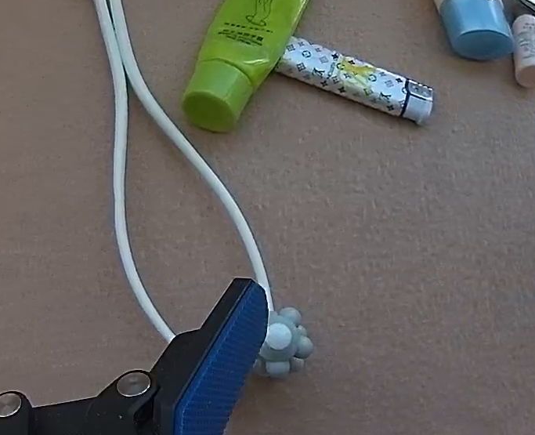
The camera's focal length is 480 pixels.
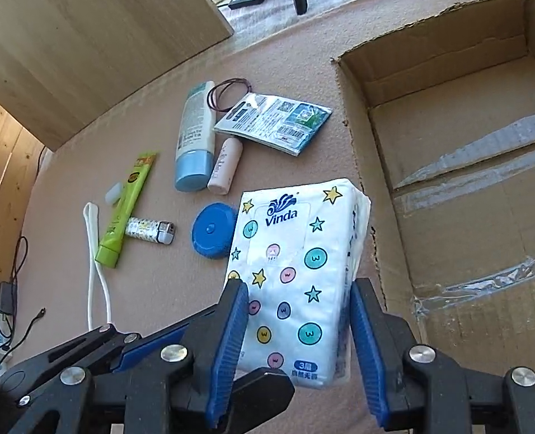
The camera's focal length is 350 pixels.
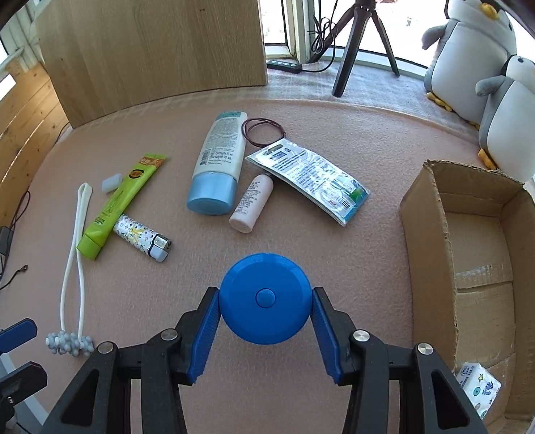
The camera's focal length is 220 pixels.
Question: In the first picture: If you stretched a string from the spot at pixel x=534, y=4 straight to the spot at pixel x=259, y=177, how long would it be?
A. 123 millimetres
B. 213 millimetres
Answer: B. 213 millimetres

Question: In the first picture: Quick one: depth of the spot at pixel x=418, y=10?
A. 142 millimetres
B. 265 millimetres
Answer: B. 265 millimetres

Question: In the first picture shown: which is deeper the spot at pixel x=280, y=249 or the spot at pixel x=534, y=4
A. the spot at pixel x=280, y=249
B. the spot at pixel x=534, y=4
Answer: B. the spot at pixel x=534, y=4

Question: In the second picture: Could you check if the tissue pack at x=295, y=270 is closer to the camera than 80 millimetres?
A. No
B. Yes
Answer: A. No

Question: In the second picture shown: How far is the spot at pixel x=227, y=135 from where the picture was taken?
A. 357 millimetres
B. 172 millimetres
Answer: A. 357 millimetres

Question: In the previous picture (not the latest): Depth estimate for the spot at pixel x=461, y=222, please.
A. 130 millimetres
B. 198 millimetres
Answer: B. 198 millimetres

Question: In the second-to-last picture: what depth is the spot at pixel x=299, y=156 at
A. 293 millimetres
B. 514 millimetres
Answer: A. 293 millimetres

